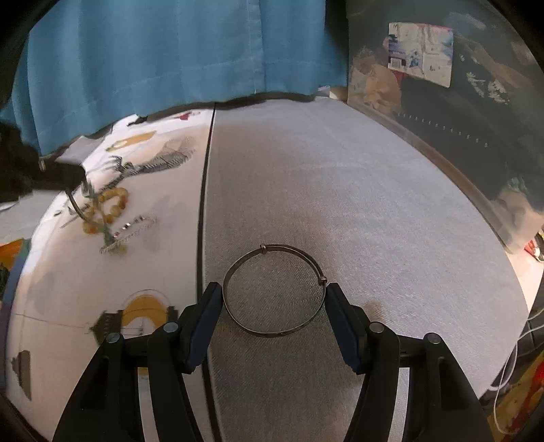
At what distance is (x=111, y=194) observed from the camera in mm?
208

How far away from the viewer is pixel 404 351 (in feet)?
0.20

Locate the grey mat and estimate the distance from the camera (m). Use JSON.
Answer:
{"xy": [340, 190], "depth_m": 0.204}

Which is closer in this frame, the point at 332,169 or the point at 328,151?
the point at 332,169

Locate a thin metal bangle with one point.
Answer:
[274,291]

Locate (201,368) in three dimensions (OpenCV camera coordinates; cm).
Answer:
(-4.1, 7.9, 9.6)

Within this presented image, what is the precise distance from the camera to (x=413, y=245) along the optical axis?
154mm

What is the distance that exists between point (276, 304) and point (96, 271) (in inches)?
6.29

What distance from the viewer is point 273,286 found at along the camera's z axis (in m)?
0.14

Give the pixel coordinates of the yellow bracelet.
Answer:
[108, 207]

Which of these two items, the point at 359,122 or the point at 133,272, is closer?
the point at 133,272

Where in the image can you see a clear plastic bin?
[458,119]

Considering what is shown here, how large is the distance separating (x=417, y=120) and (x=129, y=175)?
475 millimetres

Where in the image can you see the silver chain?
[133,234]

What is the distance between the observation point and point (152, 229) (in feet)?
0.55

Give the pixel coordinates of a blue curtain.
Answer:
[169, 51]

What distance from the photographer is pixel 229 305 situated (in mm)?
126

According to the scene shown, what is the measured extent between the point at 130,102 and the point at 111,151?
217 millimetres

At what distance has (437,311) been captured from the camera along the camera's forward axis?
0.367 ft

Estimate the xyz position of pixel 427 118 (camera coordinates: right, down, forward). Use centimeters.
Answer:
(26.1, -18.9, 24.4)

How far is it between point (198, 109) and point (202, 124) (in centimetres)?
14.4

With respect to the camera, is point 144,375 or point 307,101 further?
point 307,101

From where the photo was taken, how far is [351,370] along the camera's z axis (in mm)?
95
